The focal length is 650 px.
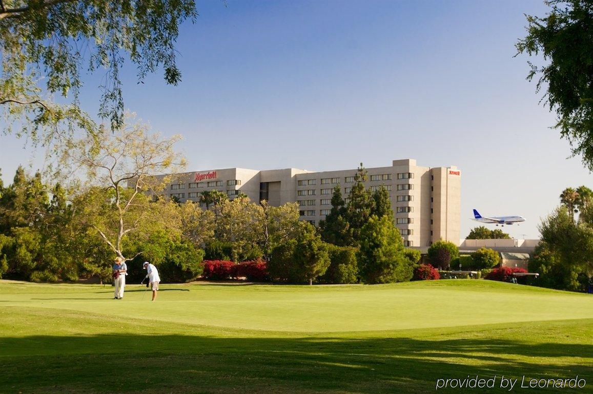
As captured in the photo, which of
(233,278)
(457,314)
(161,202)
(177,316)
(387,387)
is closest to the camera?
(387,387)

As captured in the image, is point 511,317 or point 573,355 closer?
point 573,355

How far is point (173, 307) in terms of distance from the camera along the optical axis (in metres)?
25.3

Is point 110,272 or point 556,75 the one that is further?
point 110,272

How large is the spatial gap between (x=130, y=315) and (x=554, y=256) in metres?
50.4

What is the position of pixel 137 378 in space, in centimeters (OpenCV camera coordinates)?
(-224, 255, 909)

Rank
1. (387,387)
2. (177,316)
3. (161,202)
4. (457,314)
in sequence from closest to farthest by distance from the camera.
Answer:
(387,387), (177,316), (457,314), (161,202)

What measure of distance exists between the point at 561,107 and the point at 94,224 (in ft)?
159

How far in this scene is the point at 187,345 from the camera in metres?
15.4

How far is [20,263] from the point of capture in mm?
66500

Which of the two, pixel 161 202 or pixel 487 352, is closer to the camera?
pixel 487 352

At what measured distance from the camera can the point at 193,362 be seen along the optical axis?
10.7 metres

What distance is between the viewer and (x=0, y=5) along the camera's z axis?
14.8 m

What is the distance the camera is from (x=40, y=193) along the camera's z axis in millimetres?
67875

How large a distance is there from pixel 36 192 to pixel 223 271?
2259 cm

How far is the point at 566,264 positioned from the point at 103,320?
51.0 m

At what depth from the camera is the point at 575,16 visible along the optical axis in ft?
46.3

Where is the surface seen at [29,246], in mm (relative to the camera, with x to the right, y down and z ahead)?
(-27377, 5045, 66250)

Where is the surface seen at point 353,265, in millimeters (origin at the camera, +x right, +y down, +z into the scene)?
(6020, 7213, 68375)

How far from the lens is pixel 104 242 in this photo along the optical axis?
59188 mm

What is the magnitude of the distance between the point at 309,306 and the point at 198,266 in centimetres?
4301

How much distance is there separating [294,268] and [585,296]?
28.9 metres

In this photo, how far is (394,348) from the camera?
14.4 m
